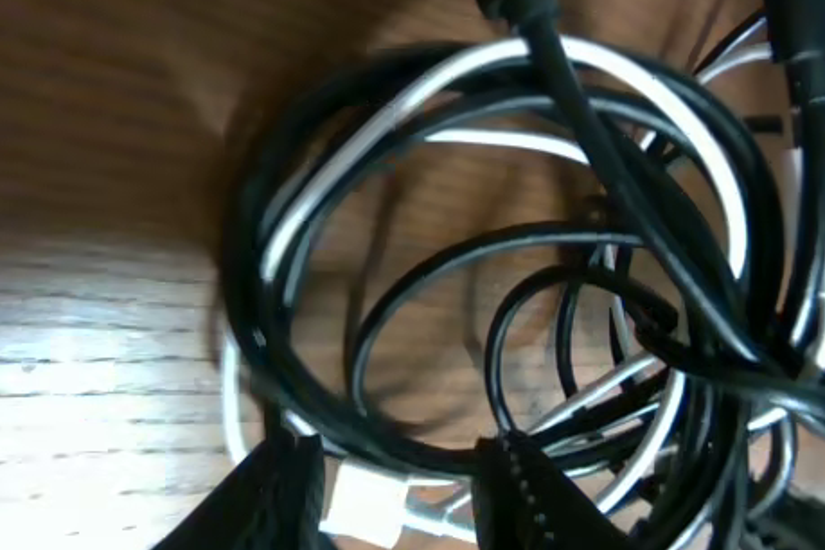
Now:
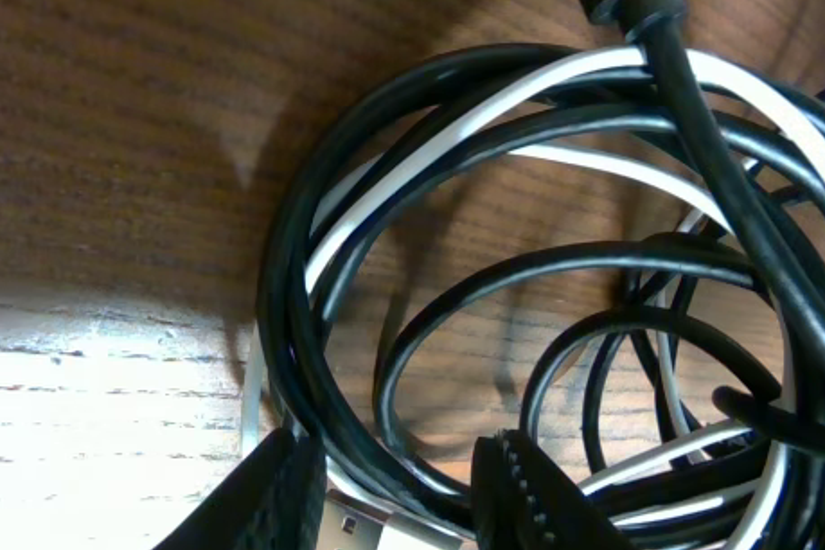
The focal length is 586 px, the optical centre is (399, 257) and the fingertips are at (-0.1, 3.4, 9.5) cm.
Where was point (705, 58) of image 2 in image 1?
[579, 43]
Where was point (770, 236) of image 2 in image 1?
[635, 198]
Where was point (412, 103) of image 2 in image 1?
[344, 100]
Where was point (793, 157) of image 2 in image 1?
[661, 118]
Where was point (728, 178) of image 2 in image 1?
[598, 150]
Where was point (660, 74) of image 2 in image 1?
[540, 62]
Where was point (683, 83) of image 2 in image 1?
[559, 69]
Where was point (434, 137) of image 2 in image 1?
[358, 132]
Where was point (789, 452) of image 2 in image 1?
[684, 376]
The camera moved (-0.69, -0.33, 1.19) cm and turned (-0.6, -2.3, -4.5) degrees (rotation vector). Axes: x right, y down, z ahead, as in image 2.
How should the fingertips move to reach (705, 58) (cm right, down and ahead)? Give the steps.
In image 1: (579, 43)
Lens distortion: small
Without the rotation = (579, 43) rotated by (0.6, 2.3, 4.5) degrees = (623, 49)
Shift in x = 623 - 705 = -82 px
Pixels from centre = 623 - 399 = 224 px
Depth = (focal length * move right - pixels from centre * move ahead) / shift = (586 * (-0.69) - 224 * 1.19) / (-82) = (-404.34 - 266.56) / (-82) = -670.9 / (-82) = 8.2 cm
Right of the camera = (x - centre x) * depth / focal length = (705 - 399) * 8.2 / 586 = 4.3 cm
Down from the camera = (y - centre y) * depth / focal length = (58 - 257) * 8.2 / 586 = -2.8 cm
Offset = (right, down, depth) - fingertips = (4.3, -2.8, 8.2) - (-0.1, 3.4, 9.5) = (4.4, -6.2, -1.3) cm
Between the fingers? no
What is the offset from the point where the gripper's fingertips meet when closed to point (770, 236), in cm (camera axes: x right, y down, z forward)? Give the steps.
In image 1: (635, 198)
Lens distortion: small
Without the rotation = (635, 198) rotated by (0.6, 2.3, 4.5) degrees = (667, 211)
Shift in x = 667 - 770 = -103 px
Pixels from centre = 667 - 399 = 268 px
Depth = (focal length * move right - pixels from centre * move ahead) / shift = (586 * (-0.69) - 268 * 1.19) / (-103) = (-404.34 - 318.92) / (-103) = -723.26 / (-103) = 7.0 cm
Right of the camera = (x - centre x) * depth / focal length = (770 - 399) * 7.0 / 586 = 4.4 cm
Down from the camera = (y - centre y) * depth / focal length = (236 - 257) * 7.0 / 586 = -0.3 cm
Offset = (right, down, depth) - fingertips = (4.4, -0.3, 7.0) - (-0.1, 3.4, 9.5) = (4.5, -3.7, -2.5) cm
Between the fingers? no
